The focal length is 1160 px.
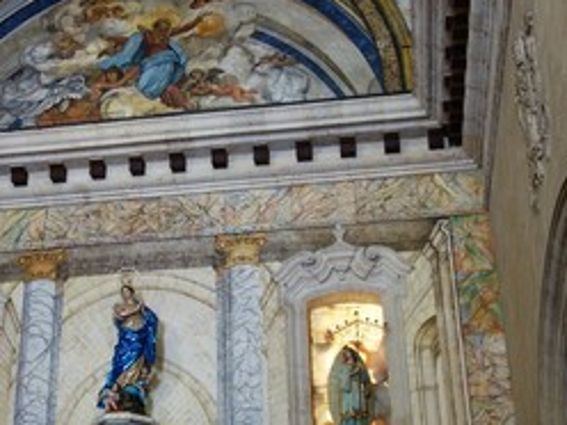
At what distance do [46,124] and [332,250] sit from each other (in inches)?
146

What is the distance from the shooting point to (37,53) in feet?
46.2

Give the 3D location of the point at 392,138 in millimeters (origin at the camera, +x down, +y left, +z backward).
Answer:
(-741, -1077, -11718)

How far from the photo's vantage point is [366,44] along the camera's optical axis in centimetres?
1320

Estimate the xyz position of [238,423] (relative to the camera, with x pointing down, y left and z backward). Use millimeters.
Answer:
(1997, 422, -10866)

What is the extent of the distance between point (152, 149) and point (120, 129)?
401 millimetres

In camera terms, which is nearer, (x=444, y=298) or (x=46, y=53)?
(x=444, y=298)

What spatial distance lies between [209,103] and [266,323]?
120 inches

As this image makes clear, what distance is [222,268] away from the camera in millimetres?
11634

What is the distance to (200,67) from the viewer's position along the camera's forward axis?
1362 cm

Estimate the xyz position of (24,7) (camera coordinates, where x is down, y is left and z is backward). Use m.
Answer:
(-2.55, 3.23, -14.25)

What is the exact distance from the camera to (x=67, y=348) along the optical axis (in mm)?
11497

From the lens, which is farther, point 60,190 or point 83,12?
point 83,12

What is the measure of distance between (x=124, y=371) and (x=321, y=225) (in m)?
2.46

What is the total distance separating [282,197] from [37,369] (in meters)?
3.02

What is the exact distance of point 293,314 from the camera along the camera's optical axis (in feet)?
37.2

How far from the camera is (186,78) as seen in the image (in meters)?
13.5

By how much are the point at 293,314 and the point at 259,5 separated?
4497 mm

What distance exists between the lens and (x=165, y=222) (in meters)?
11.9

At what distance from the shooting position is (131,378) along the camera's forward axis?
11.0 meters

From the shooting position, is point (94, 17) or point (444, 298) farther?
point (94, 17)
